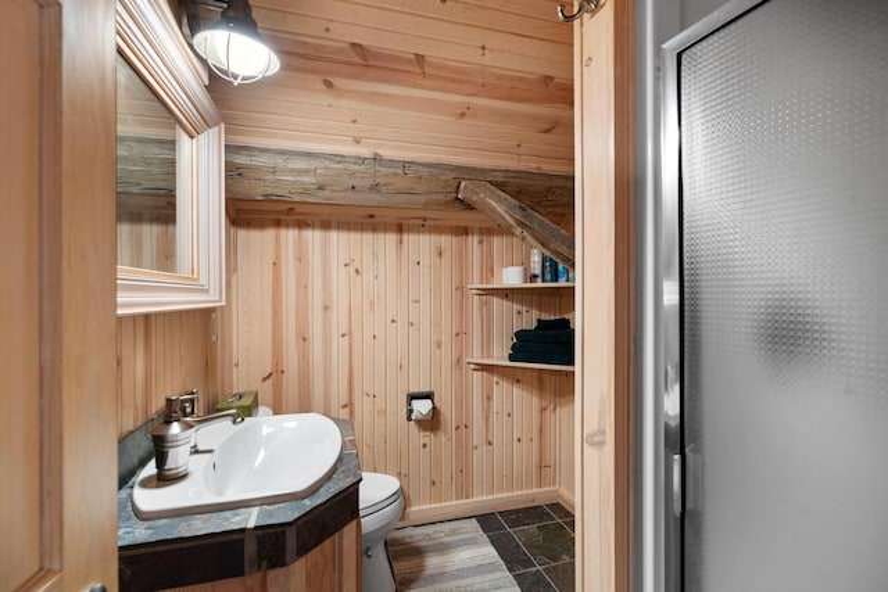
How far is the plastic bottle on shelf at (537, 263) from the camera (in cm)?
247.9
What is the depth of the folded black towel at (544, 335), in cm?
238.3
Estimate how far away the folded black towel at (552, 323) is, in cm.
245.5
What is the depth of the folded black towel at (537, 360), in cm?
236.7
